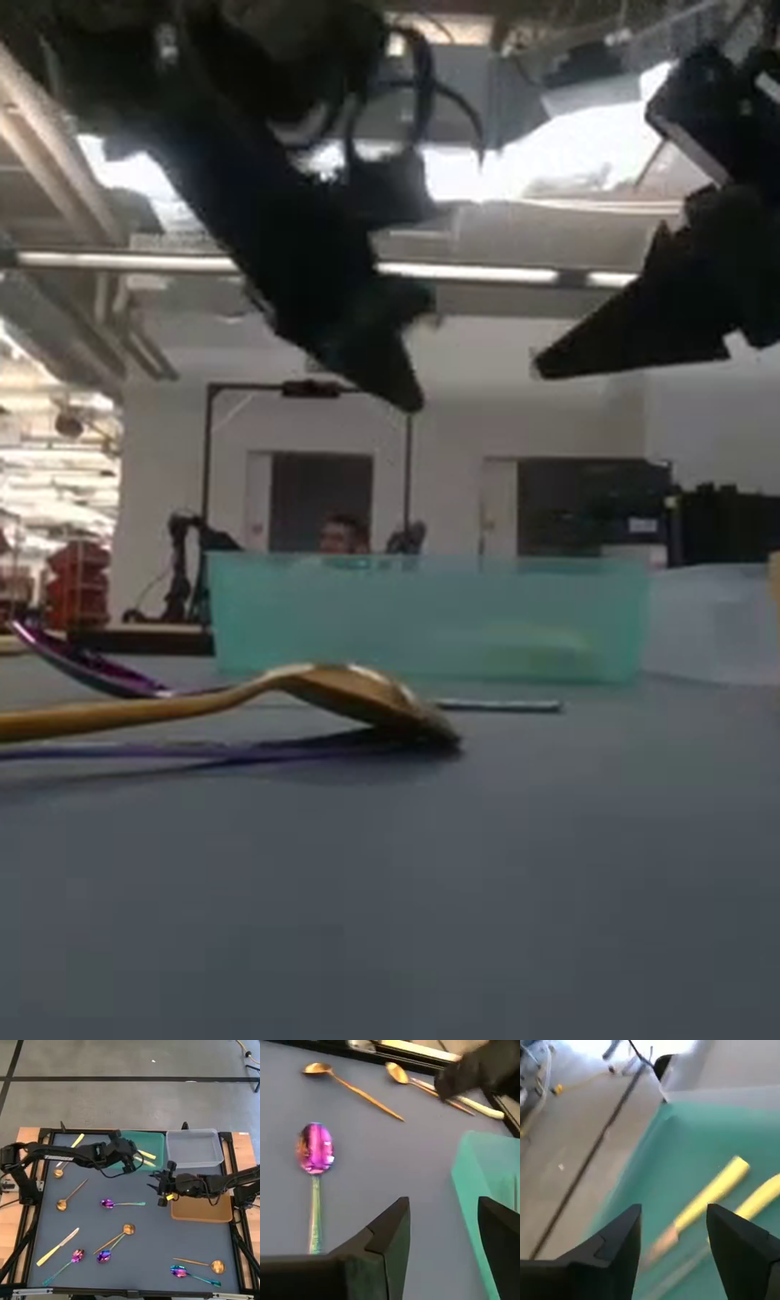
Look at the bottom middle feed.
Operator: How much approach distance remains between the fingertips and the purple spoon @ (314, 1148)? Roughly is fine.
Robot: Estimated 17 centimetres.
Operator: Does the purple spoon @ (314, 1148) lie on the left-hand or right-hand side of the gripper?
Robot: Hmm, left.
